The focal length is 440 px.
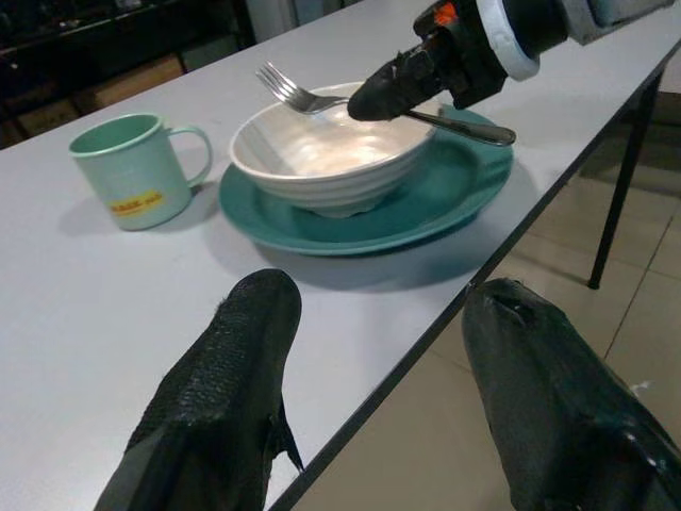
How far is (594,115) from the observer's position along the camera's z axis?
0.396 metres

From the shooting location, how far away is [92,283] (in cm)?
33.5

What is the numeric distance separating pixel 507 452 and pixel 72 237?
42.0 cm

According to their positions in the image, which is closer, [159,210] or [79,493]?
[79,493]

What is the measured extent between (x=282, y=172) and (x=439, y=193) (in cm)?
12.7

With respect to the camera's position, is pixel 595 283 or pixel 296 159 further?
pixel 595 283

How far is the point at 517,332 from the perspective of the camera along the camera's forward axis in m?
0.075

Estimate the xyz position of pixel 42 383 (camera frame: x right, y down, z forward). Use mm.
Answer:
(-186, 79, 266)

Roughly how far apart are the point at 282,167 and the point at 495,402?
0.302m

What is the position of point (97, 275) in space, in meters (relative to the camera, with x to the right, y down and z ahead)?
(-0.196, 0.015, 0.342)

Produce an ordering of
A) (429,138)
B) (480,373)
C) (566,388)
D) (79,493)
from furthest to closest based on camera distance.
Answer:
(429,138), (79,493), (480,373), (566,388)

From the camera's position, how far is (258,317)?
7.5 centimetres

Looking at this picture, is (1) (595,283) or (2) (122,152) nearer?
(2) (122,152)

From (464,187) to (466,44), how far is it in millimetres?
118

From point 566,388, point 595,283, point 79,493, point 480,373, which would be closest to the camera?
point 566,388

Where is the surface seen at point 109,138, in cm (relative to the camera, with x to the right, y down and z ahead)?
(-20.9, -10.4, 38.4)

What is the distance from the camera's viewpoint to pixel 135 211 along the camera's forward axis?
0.369 meters

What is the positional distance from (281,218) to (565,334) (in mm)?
271

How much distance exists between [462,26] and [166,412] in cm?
21.6

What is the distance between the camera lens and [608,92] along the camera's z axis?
42.5cm

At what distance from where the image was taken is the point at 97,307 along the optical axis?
0.313 m

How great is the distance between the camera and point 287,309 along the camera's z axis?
0.300 feet

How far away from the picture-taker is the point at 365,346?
0.246m
